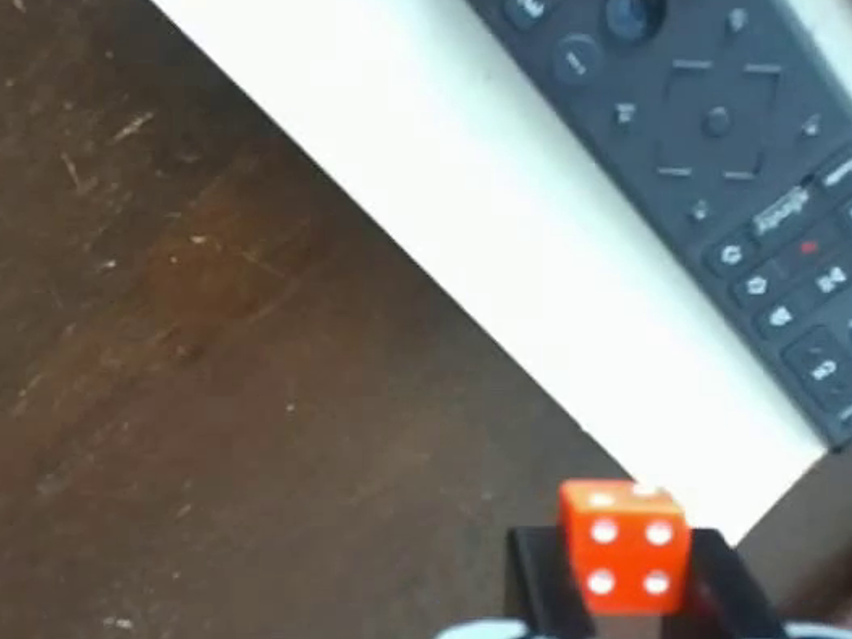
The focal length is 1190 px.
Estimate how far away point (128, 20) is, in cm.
23.5
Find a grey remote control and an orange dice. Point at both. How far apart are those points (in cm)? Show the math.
Grey remote control: pixel (728, 122), depth ~ 22.8 cm
Orange dice: pixel (629, 558), depth ~ 15.9 cm
Difference in the image plane ~ 8.5 cm
Depth difference = 22.8 - 15.9 = 6.9 cm
Distance = sqrt(difference in the image plane**2 + depth difference**2) = sqrt(8.5**2 + 6.9**2) = 10.9 cm
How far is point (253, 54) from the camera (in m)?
0.239
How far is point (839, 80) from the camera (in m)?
0.227
